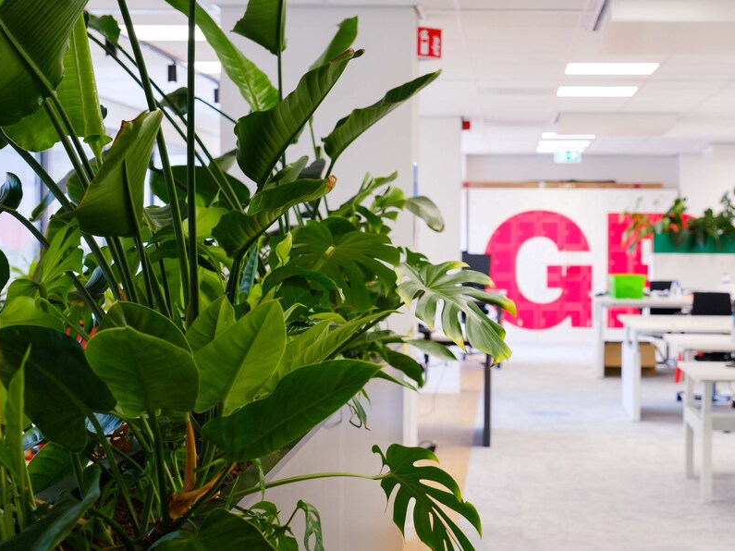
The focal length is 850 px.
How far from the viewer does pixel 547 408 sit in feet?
24.4

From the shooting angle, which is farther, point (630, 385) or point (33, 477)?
point (630, 385)

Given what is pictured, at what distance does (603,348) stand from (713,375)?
188 inches

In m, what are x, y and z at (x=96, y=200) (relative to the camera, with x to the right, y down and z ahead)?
(-0.29, -0.08, 0.93)

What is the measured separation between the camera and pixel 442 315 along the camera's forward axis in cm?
156

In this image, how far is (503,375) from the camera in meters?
9.43

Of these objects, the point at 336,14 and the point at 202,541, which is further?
the point at 336,14

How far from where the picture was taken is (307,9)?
16.9 feet

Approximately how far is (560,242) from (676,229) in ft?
15.1

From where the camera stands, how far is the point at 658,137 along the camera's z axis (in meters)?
11.2

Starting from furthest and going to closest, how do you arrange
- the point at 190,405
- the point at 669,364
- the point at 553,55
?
the point at 669,364 → the point at 553,55 → the point at 190,405

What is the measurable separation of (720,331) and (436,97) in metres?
3.55

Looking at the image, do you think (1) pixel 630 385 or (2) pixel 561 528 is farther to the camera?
(1) pixel 630 385

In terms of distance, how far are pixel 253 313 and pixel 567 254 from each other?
1257cm

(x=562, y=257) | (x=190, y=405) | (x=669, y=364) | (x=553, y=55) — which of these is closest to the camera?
(x=190, y=405)

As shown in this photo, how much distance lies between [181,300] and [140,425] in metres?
0.41

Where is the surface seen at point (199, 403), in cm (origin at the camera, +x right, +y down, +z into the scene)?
(-19, 15, 98)

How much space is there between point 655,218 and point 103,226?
12.4m

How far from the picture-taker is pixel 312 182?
1.18 meters

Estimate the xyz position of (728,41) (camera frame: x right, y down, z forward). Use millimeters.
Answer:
(2234, -1453, 5153)

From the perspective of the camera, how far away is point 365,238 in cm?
164

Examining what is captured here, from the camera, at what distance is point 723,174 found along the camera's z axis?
12887 millimetres

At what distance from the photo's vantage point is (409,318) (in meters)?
5.38
